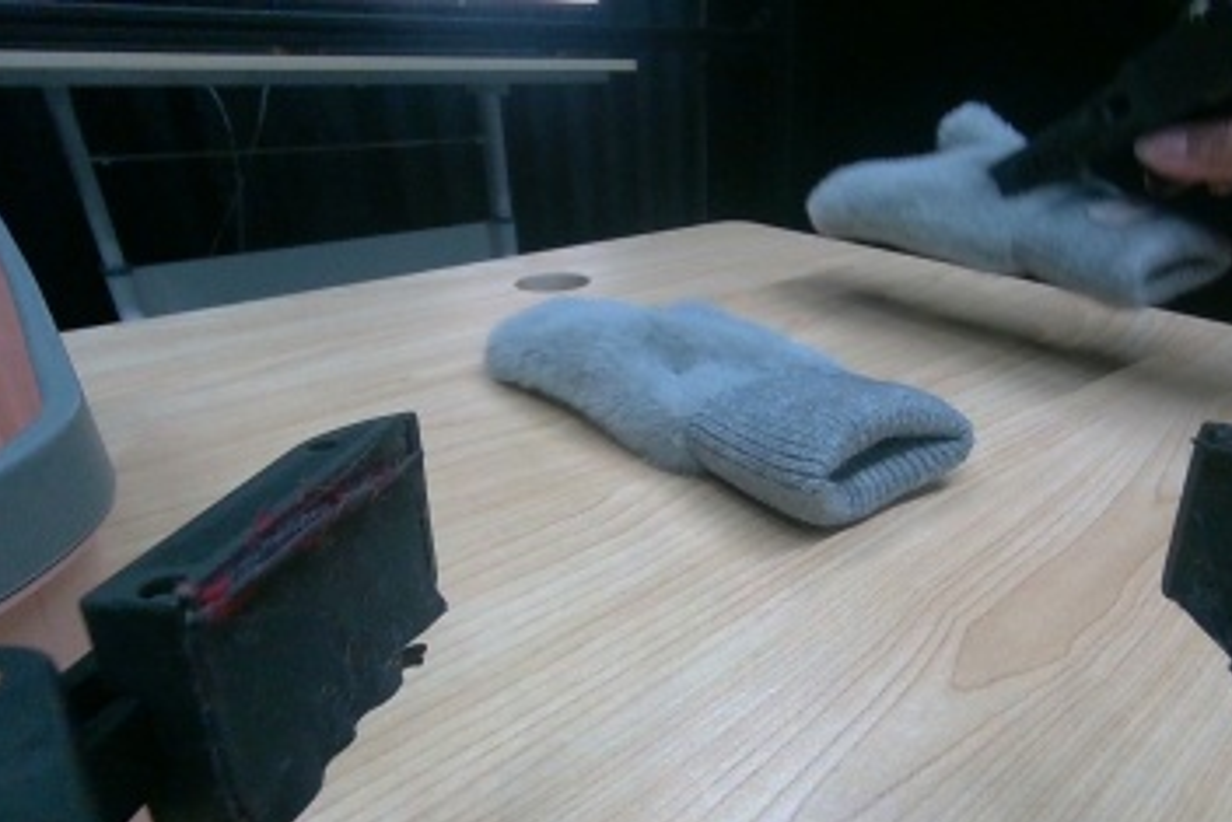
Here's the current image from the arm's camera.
How far is it from the resting mitten at pixel [715, 397] over to the knit cuff at pixel [827, 442] (centimeters)?

My estimate is 5.0 cm.

depth from camera for the resting mitten at pixel [715, 397]
(in centimeters)

I'd say 26.9 cm.

Could you tell me how long the knit cuff at pixel [827, 442] is in the real world (centimeters)?

That's around 8.7 cm.

If I'm looking through this camera, how far away is the knit cuff at pixel [827, 442] (centimeters)?

Approximately 23.7 cm.

